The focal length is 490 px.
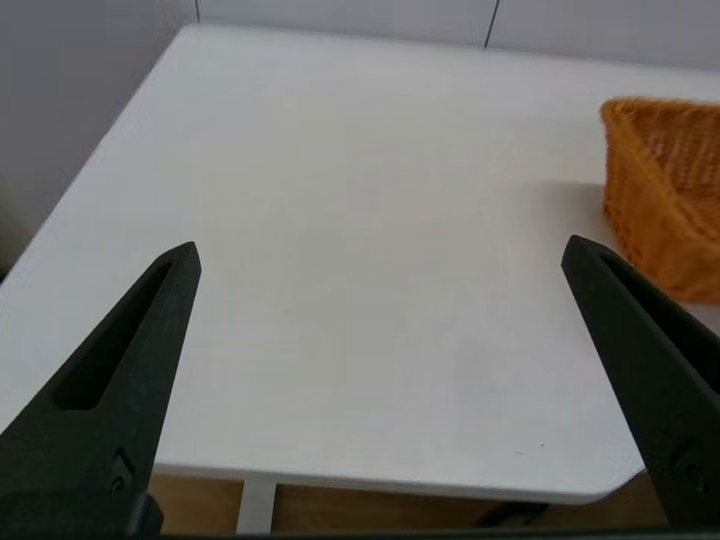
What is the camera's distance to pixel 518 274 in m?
0.389

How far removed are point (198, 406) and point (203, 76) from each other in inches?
16.30

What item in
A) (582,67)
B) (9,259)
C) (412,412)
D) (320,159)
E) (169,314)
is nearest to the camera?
(169,314)

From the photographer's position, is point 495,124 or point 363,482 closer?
point 363,482

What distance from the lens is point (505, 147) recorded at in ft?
1.684

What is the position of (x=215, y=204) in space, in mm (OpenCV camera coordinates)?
(-122, -55, 408)

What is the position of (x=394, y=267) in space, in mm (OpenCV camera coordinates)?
(27, -2, 380)

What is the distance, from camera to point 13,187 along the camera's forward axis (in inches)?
34.72

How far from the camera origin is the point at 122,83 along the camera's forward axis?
0.728 m

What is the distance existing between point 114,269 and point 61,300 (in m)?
0.040

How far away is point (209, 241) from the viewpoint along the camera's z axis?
1.243 ft

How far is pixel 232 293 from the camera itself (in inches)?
13.63

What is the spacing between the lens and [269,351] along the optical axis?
12.47 inches

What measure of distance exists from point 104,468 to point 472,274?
34.0 centimetres

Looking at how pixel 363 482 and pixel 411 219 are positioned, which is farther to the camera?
pixel 411 219

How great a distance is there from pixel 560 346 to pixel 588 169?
0.241 m

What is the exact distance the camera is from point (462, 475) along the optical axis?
0.275 metres

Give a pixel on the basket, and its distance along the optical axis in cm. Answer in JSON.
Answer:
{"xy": [712, 202], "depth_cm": 46.5}
